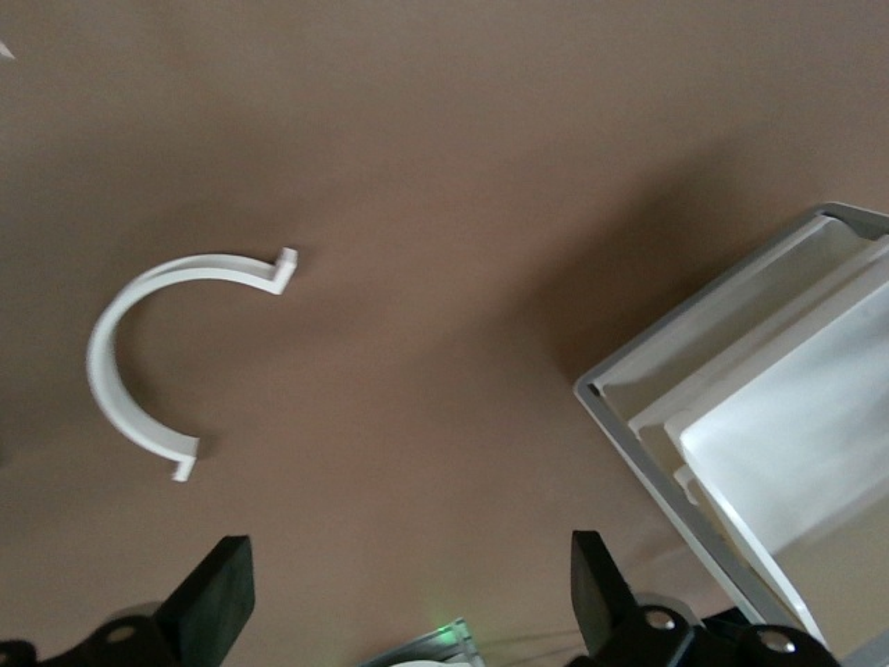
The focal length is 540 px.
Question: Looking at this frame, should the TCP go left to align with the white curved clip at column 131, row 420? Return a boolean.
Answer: True

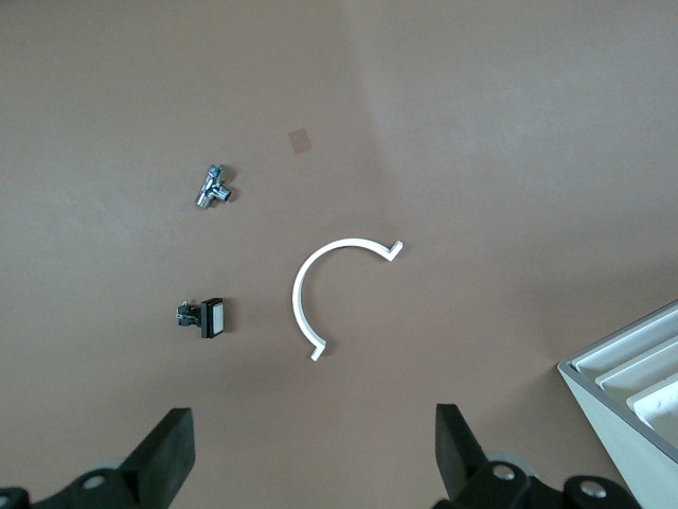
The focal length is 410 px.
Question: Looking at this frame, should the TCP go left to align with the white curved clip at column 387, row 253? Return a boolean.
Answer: False

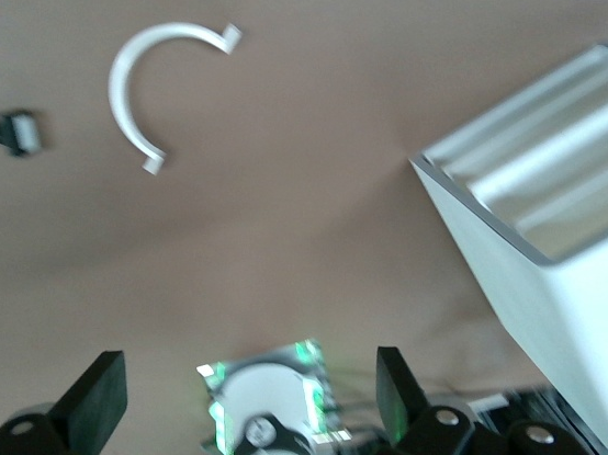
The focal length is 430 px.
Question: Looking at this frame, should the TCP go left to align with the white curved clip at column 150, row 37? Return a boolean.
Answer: True

